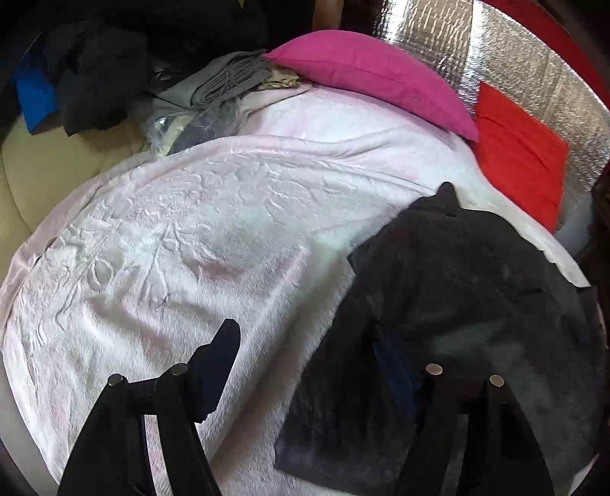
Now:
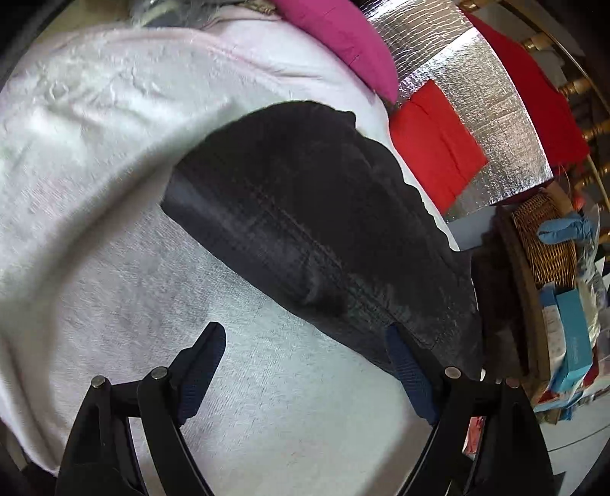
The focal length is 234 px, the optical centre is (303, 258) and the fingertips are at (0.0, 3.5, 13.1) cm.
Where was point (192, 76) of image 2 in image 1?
[250, 214]
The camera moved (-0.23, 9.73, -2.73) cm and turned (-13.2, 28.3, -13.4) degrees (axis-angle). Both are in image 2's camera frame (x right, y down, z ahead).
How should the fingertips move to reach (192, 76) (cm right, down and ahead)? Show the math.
Match in image 1: (250, 214)
Lens distortion: too large to triangulate
Estimated depth: about 17.7 cm
Right of the camera: about -12.2 cm
Down from the camera: about -20.0 cm
Offset = (right, down, depth) - fingertips = (-12.2, -20.0, 17.7) - (0.0, 3.5, 13.1) = (-12.2, -23.5, 4.6) cm
Would the fingertips close on that exact spot? no
